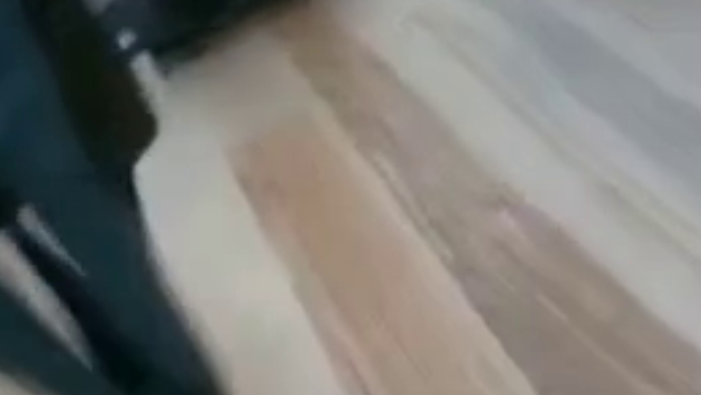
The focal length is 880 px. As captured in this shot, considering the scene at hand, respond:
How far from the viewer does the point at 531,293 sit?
0.260 m

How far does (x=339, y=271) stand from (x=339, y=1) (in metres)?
0.158

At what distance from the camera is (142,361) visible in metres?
0.133

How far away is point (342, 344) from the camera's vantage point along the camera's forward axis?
0.265 m

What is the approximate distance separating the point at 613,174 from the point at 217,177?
140mm

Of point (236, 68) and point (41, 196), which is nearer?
point (41, 196)

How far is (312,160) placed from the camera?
331mm

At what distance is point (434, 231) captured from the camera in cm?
28.7

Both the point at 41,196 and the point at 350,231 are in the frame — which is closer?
the point at 41,196

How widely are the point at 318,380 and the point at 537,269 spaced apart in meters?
0.069

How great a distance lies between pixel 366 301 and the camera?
275mm

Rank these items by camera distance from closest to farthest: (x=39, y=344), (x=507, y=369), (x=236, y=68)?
(x=39, y=344) → (x=507, y=369) → (x=236, y=68)

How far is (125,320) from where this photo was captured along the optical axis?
0.132 meters

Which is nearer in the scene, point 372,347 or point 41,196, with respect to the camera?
point 41,196

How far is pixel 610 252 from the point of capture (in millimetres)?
262

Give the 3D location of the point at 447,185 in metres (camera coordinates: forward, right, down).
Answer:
(0.300, 0.030, -0.003)

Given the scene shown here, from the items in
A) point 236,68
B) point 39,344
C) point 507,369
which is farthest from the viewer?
point 236,68

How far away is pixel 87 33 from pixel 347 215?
17.0 centimetres

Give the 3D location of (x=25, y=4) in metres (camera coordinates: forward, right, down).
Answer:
(0.136, -0.051, -0.031)

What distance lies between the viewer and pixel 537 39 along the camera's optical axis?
0.339m

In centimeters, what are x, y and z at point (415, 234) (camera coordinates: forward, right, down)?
(28.9, 1.9, 1.2)

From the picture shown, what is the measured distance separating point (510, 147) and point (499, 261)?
0.048 m
